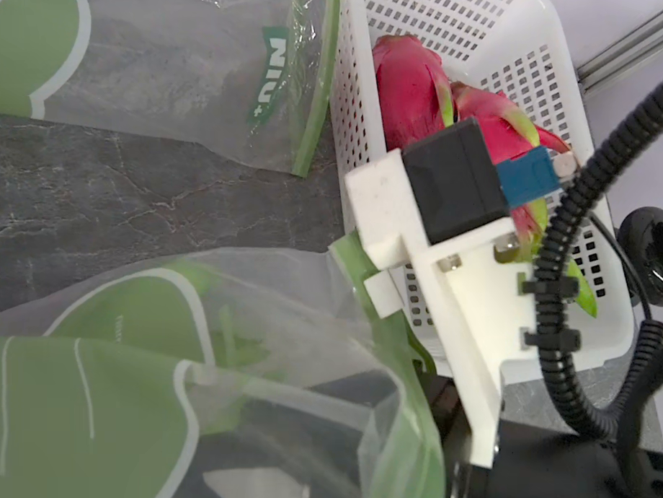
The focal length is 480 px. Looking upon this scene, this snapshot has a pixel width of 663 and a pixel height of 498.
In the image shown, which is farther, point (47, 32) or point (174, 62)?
point (174, 62)

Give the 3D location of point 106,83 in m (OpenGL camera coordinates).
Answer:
(-0.116, 0.080, -0.267)

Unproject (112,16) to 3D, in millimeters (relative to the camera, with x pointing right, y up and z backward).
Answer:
(-113, 113, -268)

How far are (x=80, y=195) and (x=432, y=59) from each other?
0.262 m

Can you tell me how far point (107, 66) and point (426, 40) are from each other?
13.11 inches

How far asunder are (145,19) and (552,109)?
373 mm

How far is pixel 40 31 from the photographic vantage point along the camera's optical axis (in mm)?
243

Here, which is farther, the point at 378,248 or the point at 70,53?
the point at 70,53

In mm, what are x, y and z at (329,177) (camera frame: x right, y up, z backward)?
(1, 56, -416)

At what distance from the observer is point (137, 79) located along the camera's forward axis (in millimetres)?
281

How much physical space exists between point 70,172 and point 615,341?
42.4 cm

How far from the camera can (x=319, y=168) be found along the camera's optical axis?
414 millimetres

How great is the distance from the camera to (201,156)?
14.35 inches

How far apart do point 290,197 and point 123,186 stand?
11.9cm

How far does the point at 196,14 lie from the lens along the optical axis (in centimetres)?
30.0

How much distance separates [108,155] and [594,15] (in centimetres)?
64.1

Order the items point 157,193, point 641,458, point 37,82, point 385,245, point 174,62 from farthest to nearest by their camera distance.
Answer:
point 157,193, point 174,62, point 37,82, point 385,245, point 641,458

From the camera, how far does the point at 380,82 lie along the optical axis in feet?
1.186

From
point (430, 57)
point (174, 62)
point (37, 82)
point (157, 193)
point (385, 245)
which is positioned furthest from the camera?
point (430, 57)

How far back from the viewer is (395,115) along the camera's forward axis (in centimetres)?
35.2

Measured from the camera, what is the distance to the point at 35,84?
241 mm

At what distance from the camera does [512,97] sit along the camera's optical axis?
50.7 cm

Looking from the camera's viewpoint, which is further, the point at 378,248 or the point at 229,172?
the point at 229,172
